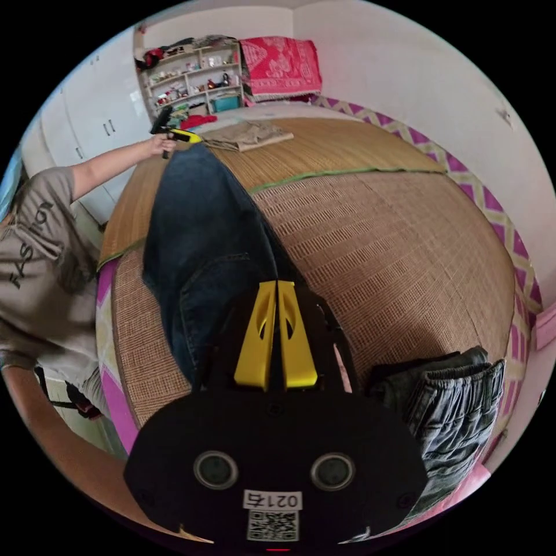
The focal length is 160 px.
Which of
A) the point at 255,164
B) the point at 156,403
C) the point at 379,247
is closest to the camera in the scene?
the point at 156,403

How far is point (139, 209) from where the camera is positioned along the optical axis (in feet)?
1.277

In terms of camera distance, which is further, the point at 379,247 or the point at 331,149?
the point at 331,149

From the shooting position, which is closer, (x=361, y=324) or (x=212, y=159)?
(x=361, y=324)

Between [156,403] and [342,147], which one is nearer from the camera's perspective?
[156,403]

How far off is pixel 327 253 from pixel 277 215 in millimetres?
143

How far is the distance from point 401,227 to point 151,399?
0.660 meters

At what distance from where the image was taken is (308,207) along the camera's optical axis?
36.1 centimetres

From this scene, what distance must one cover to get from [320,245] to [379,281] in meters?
0.134

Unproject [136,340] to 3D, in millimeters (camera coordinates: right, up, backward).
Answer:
(-276, -111, -234)

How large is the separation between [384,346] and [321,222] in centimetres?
27.6

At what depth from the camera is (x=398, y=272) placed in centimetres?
28.8

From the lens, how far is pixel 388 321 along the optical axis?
0.247 m

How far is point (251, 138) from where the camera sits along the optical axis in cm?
51.3

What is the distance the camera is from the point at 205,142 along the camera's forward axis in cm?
55.6

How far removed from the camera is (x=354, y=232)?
0.331 metres

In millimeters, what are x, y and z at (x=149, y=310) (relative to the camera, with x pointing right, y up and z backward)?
(-255, -53, -260)

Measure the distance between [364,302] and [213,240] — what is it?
30.2cm

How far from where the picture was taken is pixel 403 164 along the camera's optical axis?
0.534 m

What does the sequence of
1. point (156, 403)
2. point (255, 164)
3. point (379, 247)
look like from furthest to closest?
point (255, 164) → point (379, 247) → point (156, 403)

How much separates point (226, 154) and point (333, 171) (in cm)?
40.8

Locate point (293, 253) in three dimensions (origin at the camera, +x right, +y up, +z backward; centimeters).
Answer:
(2.7, 5.6, -30.9)

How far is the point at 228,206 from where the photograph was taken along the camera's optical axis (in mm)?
344
